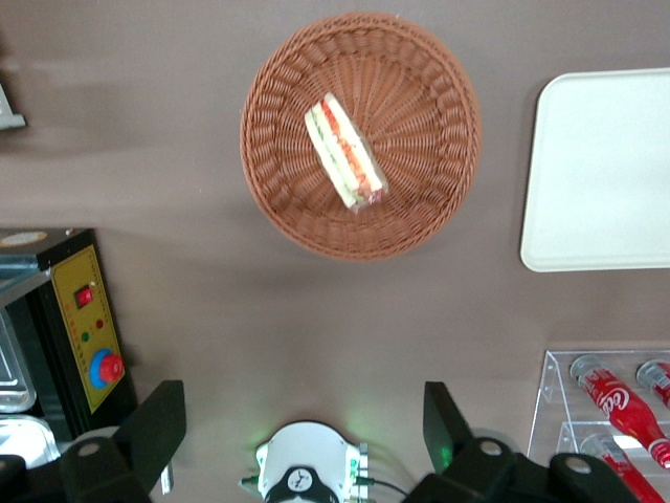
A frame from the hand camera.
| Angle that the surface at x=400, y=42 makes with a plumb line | 23° |
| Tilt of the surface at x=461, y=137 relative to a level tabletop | 63° |
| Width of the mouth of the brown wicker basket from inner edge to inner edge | 10.8 inches |
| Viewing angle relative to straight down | 20° |
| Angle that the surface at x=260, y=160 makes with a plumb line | 29° |
